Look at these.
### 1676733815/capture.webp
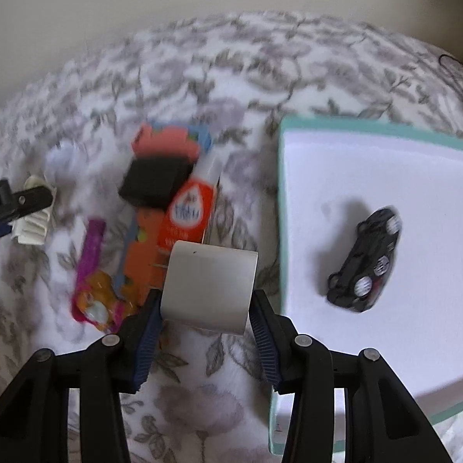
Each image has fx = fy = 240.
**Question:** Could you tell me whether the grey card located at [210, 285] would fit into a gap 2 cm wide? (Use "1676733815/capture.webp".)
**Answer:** No

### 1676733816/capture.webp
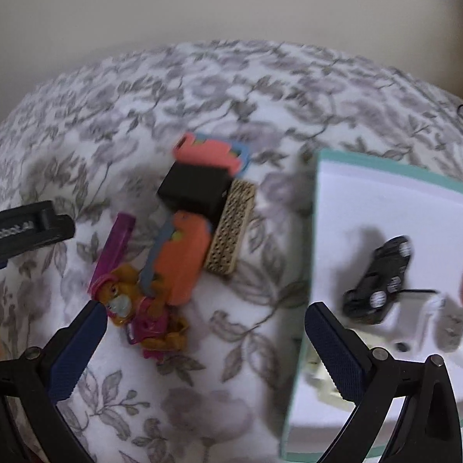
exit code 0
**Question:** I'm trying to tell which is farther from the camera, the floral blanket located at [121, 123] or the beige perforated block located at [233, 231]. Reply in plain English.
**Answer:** The floral blanket is more distant.

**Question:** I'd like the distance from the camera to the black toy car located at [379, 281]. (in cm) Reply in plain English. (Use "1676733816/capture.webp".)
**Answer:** Close to 12.3 cm.

